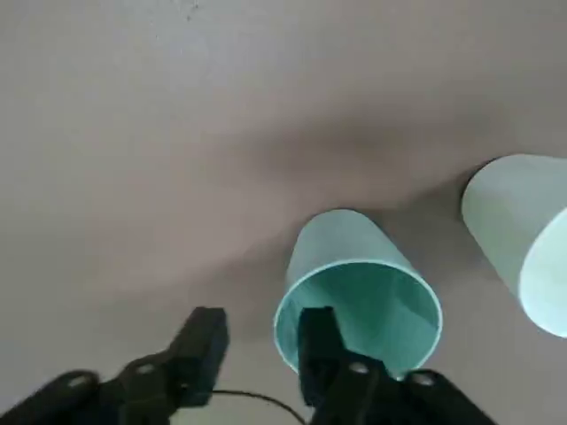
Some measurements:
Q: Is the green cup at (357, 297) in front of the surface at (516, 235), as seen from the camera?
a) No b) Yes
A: a) No
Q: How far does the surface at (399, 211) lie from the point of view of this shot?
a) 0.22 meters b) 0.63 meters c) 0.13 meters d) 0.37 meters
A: a) 0.22 meters
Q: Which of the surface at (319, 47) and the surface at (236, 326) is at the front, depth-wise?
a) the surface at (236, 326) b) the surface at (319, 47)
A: b) the surface at (319, 47)
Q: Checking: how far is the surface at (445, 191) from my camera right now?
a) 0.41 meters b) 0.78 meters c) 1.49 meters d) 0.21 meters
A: d) 0.21 meters
